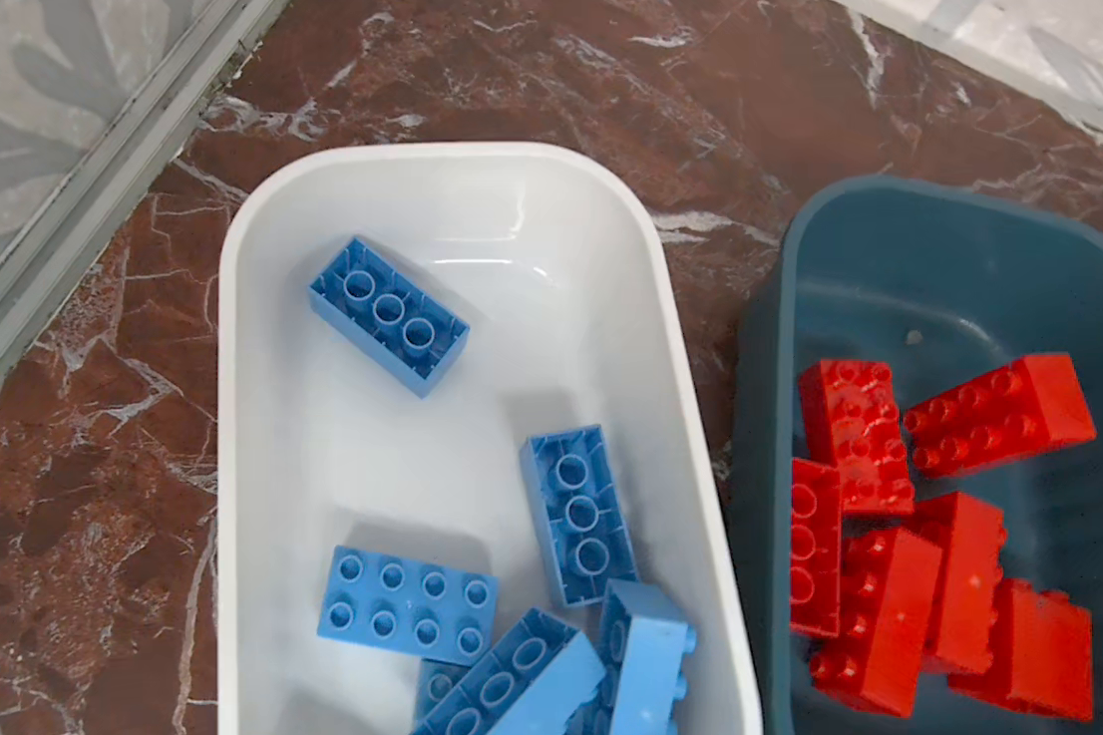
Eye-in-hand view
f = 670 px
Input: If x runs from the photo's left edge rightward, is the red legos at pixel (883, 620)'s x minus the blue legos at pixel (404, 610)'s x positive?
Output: yes
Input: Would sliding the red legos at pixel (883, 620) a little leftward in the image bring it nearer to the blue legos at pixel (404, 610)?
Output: yes
